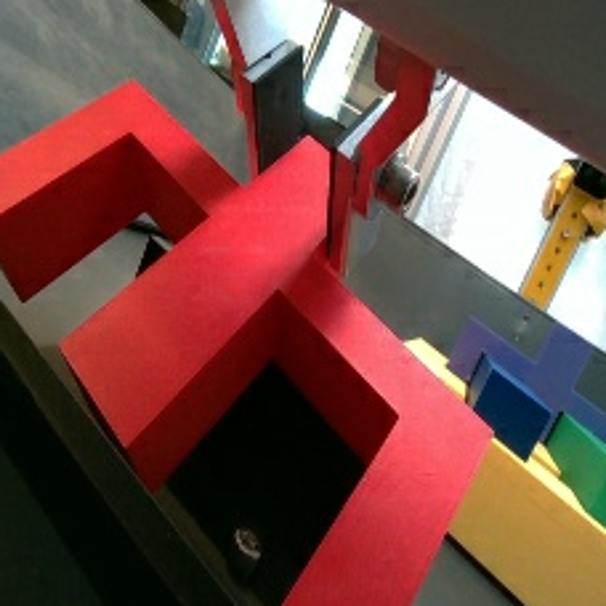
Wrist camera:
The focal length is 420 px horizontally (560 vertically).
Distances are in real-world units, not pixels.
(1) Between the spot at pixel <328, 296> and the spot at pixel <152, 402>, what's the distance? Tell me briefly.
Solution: About 5.3 centimeters.
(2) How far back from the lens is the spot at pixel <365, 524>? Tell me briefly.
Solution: 9.2 centimeters.
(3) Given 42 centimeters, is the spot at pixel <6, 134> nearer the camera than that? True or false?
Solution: true
